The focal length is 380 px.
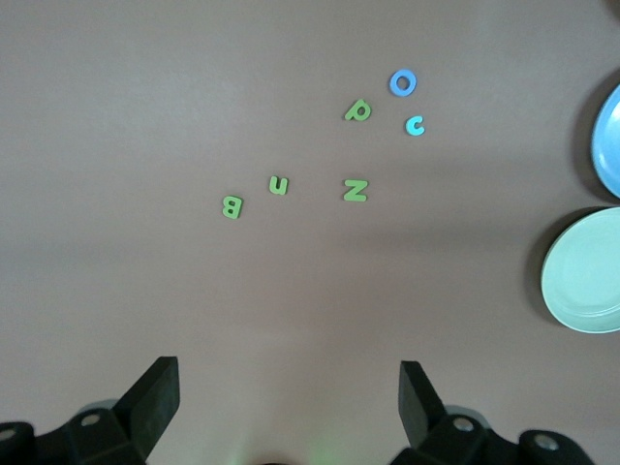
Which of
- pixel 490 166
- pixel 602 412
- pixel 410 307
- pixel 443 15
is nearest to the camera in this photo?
pixel 443 15

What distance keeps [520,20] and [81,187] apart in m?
0.639

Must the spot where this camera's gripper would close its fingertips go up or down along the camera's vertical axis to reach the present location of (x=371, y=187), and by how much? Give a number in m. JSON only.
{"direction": "up", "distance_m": 0.133}

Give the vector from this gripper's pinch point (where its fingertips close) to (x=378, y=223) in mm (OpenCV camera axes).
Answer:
(106, -82, 389)

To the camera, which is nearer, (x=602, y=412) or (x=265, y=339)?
(x=265, y=339)

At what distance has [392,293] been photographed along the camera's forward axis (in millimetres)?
583

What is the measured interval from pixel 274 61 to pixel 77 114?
0.281 m

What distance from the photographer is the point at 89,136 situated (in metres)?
0.518

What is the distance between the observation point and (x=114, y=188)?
1.764 feet

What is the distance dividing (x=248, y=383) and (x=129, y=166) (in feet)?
1.279

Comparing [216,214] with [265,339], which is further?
[265,339]

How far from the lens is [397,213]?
0.549m

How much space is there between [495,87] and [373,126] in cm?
17.1

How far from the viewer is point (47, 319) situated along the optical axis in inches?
23.39

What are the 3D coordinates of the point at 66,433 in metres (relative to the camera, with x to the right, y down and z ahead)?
(-0.067, 0.053, 0.100)

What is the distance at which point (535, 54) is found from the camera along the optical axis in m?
0.491

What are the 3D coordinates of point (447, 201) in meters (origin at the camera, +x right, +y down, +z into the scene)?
(0.194, -0.052, 0.544)

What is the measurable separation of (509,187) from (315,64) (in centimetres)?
32.4

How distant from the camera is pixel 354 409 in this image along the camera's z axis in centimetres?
64.1

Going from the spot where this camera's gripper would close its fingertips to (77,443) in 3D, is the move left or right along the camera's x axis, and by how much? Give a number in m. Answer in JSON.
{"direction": "left", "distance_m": 0.050}

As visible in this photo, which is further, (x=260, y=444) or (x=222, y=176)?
(x=260, y=444)

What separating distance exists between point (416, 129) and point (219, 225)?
31.0 centimetres

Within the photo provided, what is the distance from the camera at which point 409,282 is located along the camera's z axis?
0.578 meters

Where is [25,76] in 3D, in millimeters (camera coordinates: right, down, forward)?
(-383, -214, 497)

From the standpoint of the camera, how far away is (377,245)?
56.2 cm

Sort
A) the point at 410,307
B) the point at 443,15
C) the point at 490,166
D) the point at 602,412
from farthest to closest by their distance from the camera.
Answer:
the point at 602,412 > the point at 410,307 > the point at 490,166 > the point at 443,15

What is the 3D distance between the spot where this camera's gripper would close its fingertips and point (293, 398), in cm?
51.8
